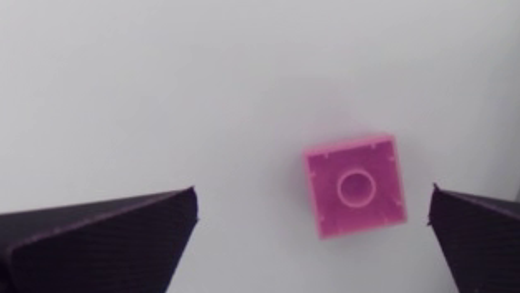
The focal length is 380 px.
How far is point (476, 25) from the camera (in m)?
0.147
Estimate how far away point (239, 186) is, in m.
0.147
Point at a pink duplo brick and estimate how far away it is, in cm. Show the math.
Position in the image: (351, 168)
Edges: (347, 140), (363, 228)
Size in the image = sqrt((363 - 347)^2 + (228 - 140)^2) = 89 px
Physical size ≈ 3.3 cm
Depth = focal length * physical size / size in the image = 380 * 3.3 / 89 = 14.1 cm
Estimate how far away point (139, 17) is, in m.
0.148
